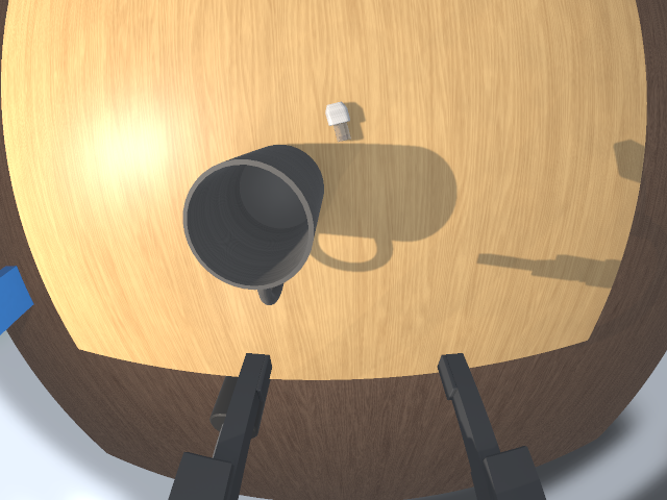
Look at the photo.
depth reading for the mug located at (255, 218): 0.265 m
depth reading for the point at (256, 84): 0.215 m
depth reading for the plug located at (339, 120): 0.216 m
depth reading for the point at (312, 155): 0.243 m
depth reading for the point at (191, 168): 0.248 m
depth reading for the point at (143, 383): 1.782 m
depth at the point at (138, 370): 1.706 m
